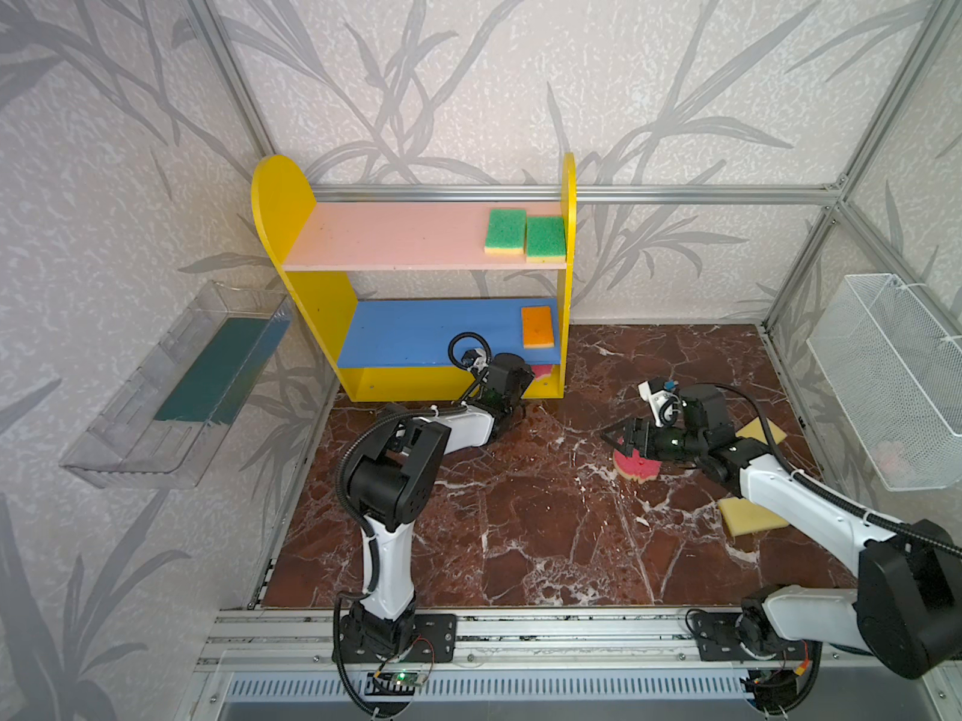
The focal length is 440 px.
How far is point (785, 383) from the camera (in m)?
1.141
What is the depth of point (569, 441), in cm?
100.5
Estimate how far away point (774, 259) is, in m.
1.128
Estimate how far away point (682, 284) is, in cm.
119.8
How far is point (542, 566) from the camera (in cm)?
82.9
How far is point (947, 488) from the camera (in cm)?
71.7
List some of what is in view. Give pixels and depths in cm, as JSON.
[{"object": "pink object in basket", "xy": [892, 462], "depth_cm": 74.4}, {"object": "white wire mesh basket", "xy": [934, 424], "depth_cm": 62.4}]
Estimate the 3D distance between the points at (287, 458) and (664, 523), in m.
0.834
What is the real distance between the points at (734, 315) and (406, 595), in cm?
109.2
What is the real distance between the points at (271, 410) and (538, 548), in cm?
62.7
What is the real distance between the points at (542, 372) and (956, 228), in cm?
78.2
